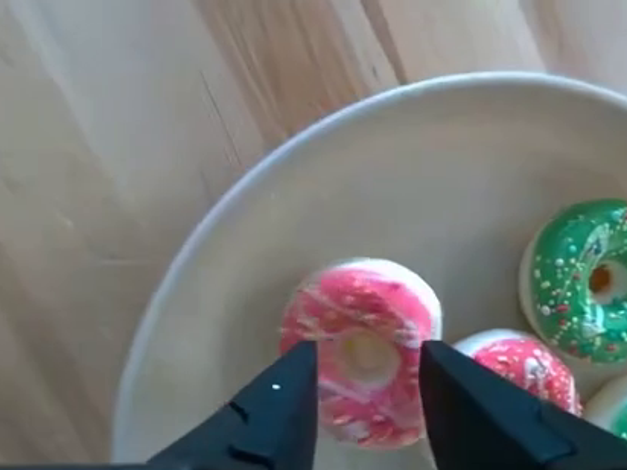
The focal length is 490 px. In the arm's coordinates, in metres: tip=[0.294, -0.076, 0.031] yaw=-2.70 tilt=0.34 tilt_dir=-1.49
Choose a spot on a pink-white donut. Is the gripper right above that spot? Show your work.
Pink-white donut: pixel (358, 338)
Spot straight below the gripper: (363, 343)
Error right in the picture ≈ 0.000 m
Error up in the picture ≈ 0.001 m
Picture right, in the arm's axes = (cos(yaw), sin(yaw)) = (cos(-2.70), sin(-2.70)) = (-0.904, -0.427)
Picture up, in the arm's axes = (-sin(yaw), cos(yaw)) = (0.427, -0.904)
Move = error right × picture right + error up × picture up = 0.000 × (-0.904, -0.427) + 0.001 × (0.427, -0.904) = (0.000, -0.001) m
Target = tip + move = (0.294, -0.076) + (0.000, -0.001) = (0.294, -0.077) m
Distance to move = √(0.000² + (-0.001)²) = 0.001 m
Lined up (within 0.02 m)? 0.001 < 0.02, so yes
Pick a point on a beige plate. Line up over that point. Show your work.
Beige plate: pixel (215, 304)
Spot straight below the gripper: (363, 343)
Error right in the picture ≈ -0.037 m
Error up in the picture ≈ 0.010 m
Picture right, in the arm's axes = (cos(yaw), sin(yaw)) = (cos(-2.70), sin(-2.70)) = (-0.904, -0.427)
Picture up, in the arm's axes = (-sin(yaw), cos(yaw)) = (0.427, -0.904)
Move = error right × picture right + error up × picture up = -0.037 × (-0.904, -0.427) + 0.010 × (0.427, -0.904) = (0.038, 0.007) m
Target = tip + move = (0.294, -0.076) + (0.038, 0.007) = (0.332, -0.069) m
Distance to move = √(0.038² + 0.007²) = 0.039 m
Lined up before moving (within 0.02 m)? 0.039 ≥ 0.02, so no
